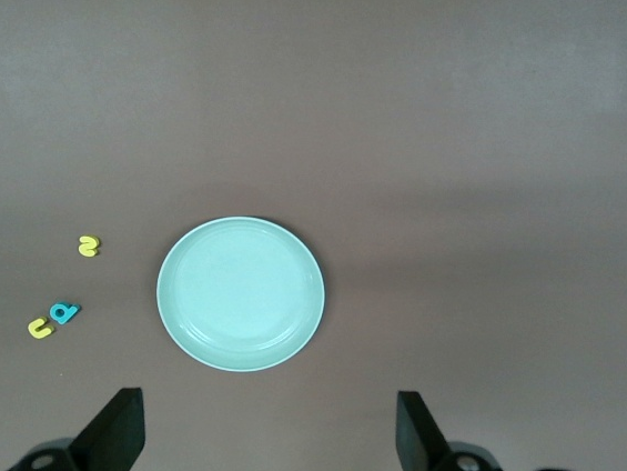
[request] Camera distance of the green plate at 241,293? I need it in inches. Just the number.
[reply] 21
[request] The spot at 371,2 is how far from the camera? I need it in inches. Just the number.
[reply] 18
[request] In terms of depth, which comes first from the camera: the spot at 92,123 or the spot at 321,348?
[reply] spot at 92,123
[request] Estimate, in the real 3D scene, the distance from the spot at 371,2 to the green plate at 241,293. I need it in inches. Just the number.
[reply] 14
